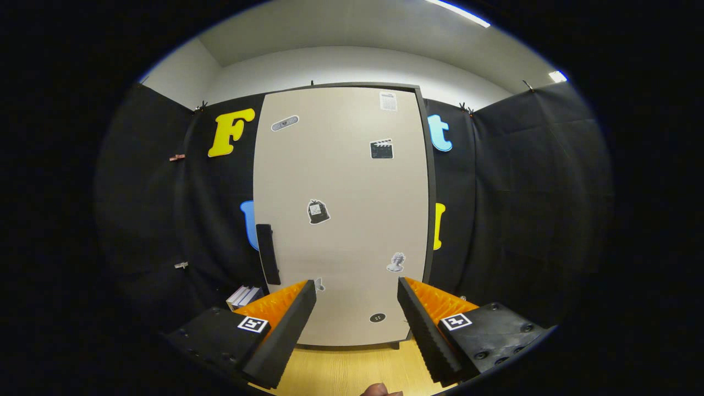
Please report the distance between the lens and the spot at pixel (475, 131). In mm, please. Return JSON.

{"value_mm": 934}

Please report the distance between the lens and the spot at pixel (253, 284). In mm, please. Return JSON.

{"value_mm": 737}

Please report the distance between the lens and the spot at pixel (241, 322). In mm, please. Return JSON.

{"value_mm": 62}

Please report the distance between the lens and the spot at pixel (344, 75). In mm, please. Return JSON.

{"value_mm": 794}

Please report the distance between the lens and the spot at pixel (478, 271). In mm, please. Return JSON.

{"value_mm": 902}

